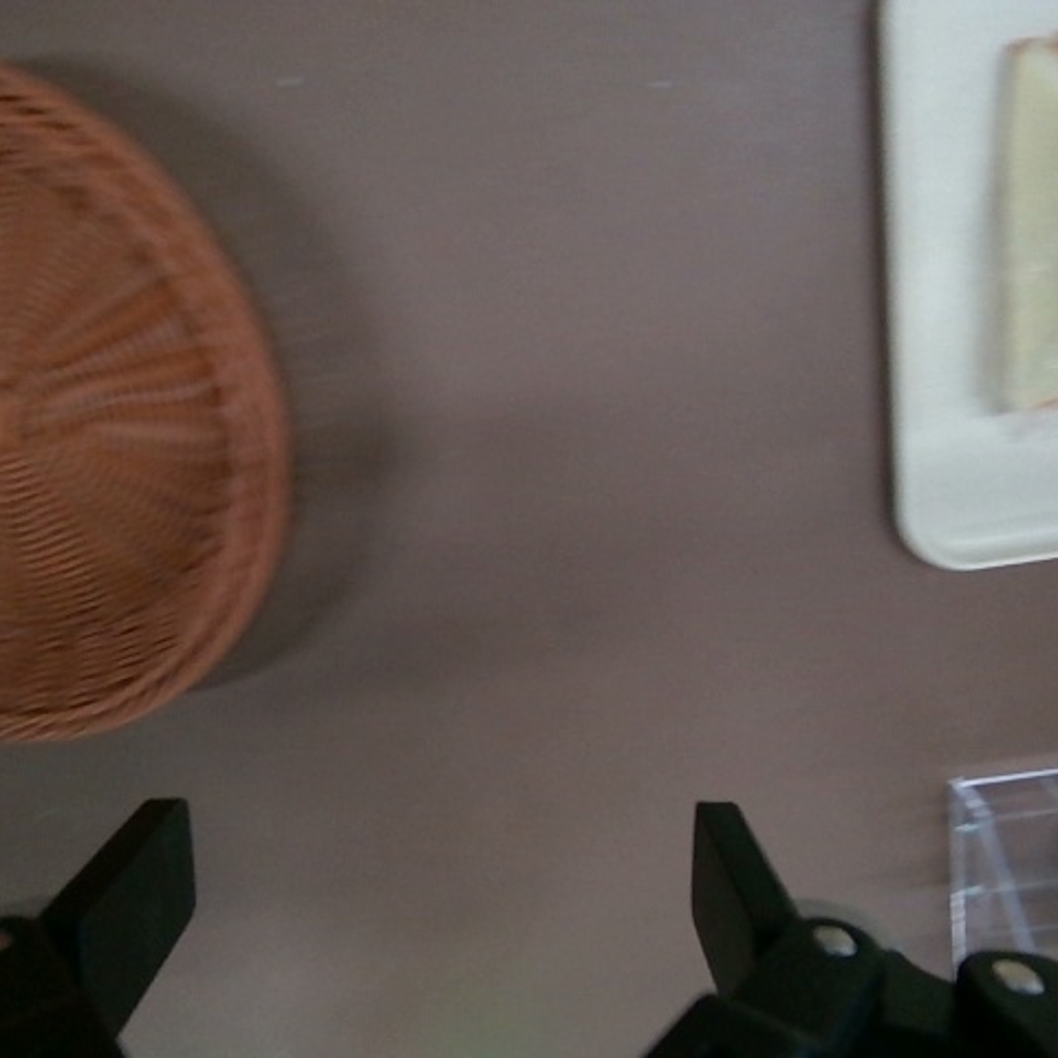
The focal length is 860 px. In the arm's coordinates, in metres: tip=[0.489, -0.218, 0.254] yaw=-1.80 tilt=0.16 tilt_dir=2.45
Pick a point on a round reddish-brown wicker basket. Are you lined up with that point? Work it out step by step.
Round reddish-brown wicker basket: at (49, 435)
Spot straight below the gripper: (521, 490)
Offset right in the image ≈ -0.218 m
Offset up in the image ≈ 0.028 m
Image right, in the arm's axes = (cos(yaw), sin(yaw)) = (cos(-1.80), sin(-1.80)) = (-0.227, -0.974)
Image up, in the arm's axes = (-sin(yaw), cos(yaw)) = (0.974, -0.227)
Move = offset right × image right + offset up × image up = -0.218 × (-0.227, -0.974) + 0.028 × (0.974, -0.227) = (0.077, 0.206) m
Target = tip + move = (0.489, -0.218) + (0.077, 0.206) = (0.566, -0.012) m
Distance to move = √(0.077² + 0.206²) = 0.220 m
Lined up (within 0.02 m)? 0.220 ≥ 0.02, so no
